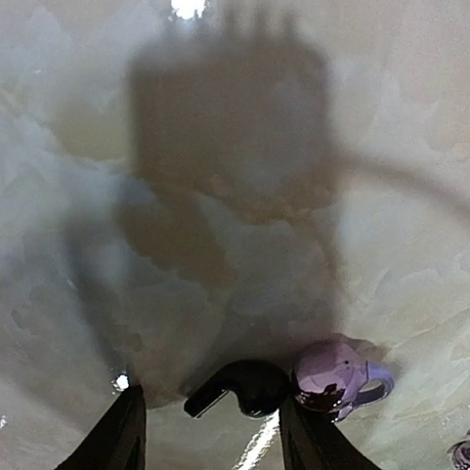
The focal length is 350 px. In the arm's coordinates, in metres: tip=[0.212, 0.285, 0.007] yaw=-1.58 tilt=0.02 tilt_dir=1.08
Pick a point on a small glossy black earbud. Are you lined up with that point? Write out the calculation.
Small glossy black earbud: at (258, 382)
Where the gripper would land: (212, 403)
Offset right in the image ≈ 0.013 m
Offset up in the image ≈ 0.014 m
Image right, in the arm's axes = (cos(yaw), sin(yaw)) = (cos(-1.58), sin(-1.58)) = (-0.009, -1.000)
Image up, in the arm's axes = (-sin(yaw), cos(yaw)) = (1.000, -0.009)
Move = offset right · image right + offset up · image up = 0.013 · (-0.009, -1.000) + 0.014 · (1.000, -0.009) = (0.014, -0.013) m
Goal = tip + move = (0.212, 0.285) + (0.014, -0.013) = (0.226, 0.272) m
Length of the move = √(0.014² + (-0.013)²) = 0.019 m
Lined up (within 0.02 m)? 0.019 < 0.02, so yes
